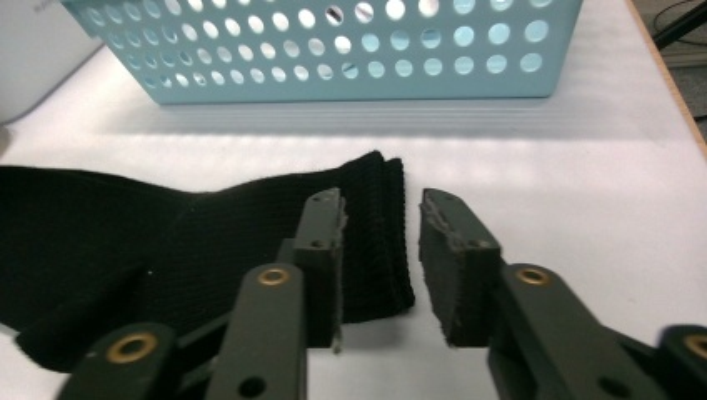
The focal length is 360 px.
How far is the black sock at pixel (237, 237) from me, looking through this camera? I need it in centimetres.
16.7 cm
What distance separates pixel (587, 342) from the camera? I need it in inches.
2.1 in
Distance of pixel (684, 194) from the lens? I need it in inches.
5.3 in
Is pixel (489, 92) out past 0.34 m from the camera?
No
